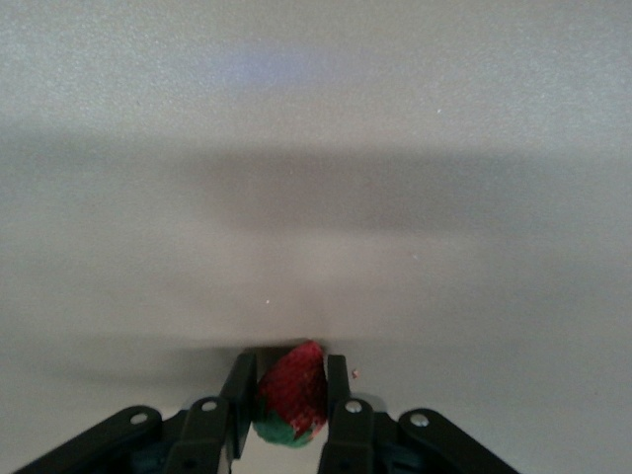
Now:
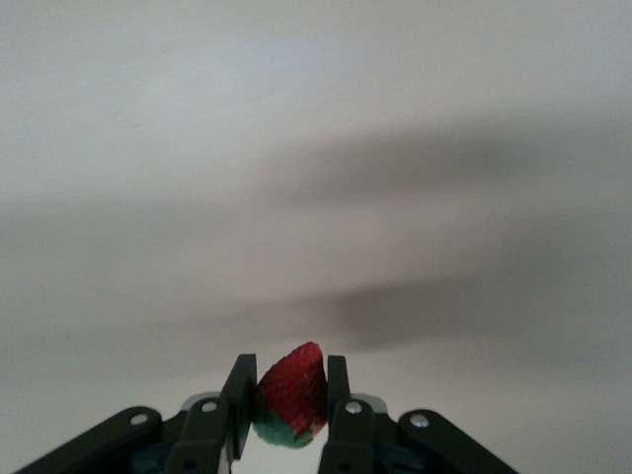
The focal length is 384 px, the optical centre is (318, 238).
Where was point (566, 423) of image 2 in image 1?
out of view
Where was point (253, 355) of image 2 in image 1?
on the gripper
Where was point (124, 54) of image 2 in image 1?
out of view
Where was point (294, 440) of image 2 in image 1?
moved
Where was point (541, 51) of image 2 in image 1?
out of view
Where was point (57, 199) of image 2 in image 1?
out of view
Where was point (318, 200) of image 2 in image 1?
out of view
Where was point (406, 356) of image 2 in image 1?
out of view
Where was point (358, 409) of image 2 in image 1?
on the gripper
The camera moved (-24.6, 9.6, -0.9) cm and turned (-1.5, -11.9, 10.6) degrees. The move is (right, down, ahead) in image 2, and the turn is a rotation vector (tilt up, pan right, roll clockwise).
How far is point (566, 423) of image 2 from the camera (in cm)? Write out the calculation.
Same point in image 1: out of view, so can't triangulate
Depth ≈ 23.1 cm
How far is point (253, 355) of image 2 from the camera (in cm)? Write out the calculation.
Same point in image 1: it moves with the camera, so can't triangulate
Depth ≈ 15.7 cm
